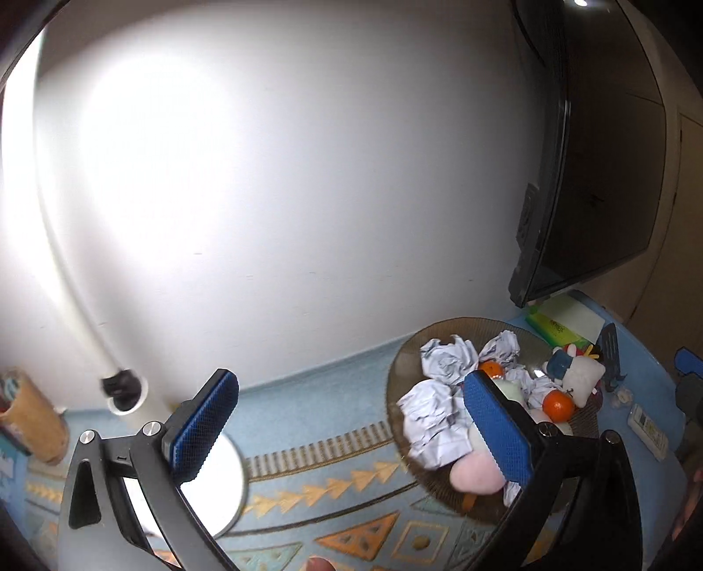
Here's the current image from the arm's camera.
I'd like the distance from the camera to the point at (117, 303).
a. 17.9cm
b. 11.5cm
a.

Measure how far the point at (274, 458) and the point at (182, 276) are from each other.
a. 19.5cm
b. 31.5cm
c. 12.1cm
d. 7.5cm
a.

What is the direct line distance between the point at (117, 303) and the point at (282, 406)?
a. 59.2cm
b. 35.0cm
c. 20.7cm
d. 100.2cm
c.

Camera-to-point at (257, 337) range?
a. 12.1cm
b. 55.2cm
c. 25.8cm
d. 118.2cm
c.

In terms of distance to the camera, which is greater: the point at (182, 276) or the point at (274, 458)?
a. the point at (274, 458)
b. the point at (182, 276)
a.

